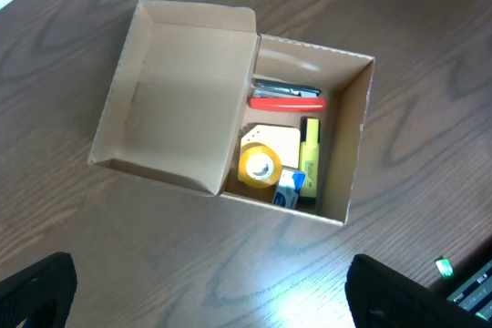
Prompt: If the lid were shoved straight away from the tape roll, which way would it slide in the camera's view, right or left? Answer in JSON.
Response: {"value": "left"}

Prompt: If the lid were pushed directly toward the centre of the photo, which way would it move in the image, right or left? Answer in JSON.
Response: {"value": "right"}

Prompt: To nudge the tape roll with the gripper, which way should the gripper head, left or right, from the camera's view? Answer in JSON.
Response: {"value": "right"}

